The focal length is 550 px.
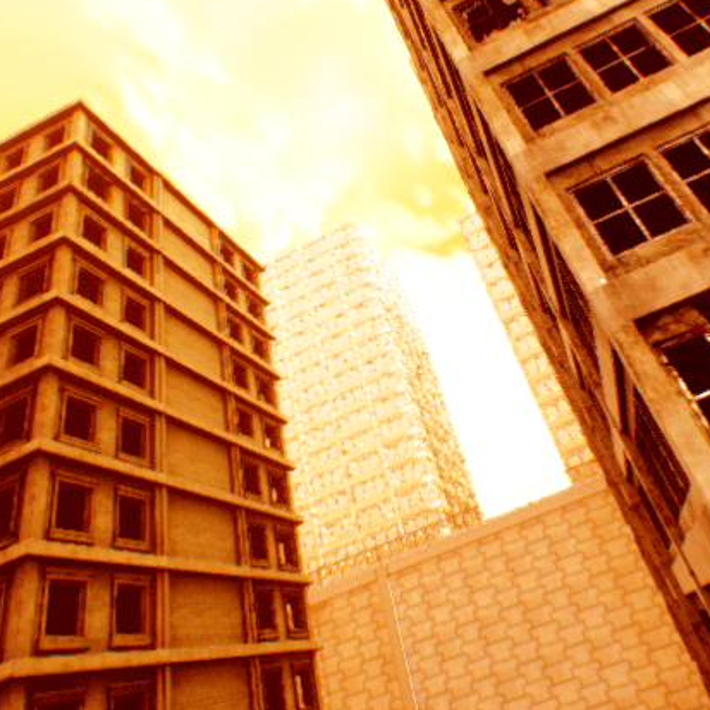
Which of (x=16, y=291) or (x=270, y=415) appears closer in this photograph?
(x=16, y=291)

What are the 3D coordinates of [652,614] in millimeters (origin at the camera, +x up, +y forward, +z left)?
(-20082, 41949, -23254)

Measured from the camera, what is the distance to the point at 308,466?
236 feet

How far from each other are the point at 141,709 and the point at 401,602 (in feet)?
118

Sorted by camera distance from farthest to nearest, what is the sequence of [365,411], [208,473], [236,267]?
[365,411] > [236,267] > [208,473]

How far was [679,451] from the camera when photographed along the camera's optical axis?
608 centimetres

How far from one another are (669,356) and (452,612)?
150 ft

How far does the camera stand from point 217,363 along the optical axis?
30.4 meters

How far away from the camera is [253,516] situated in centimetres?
2793

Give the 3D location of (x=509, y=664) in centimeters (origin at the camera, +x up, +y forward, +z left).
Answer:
(-2467, 4537, -1272)

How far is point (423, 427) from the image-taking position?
71468mm

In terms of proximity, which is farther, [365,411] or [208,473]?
[365,411]

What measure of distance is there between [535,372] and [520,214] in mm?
53233

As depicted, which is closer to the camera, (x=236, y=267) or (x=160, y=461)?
(x=160, y=461)

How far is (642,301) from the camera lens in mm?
6911

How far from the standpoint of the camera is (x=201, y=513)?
972 inches

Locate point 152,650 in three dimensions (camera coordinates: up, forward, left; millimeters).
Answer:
(-9148, 19324, 6151)

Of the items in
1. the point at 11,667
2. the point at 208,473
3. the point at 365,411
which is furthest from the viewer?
the point at 365,411

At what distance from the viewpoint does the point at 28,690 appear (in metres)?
16.1

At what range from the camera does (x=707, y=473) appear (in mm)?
5867

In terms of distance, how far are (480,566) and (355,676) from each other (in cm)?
1418

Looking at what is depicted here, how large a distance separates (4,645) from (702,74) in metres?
20.7

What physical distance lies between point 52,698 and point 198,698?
5800mm
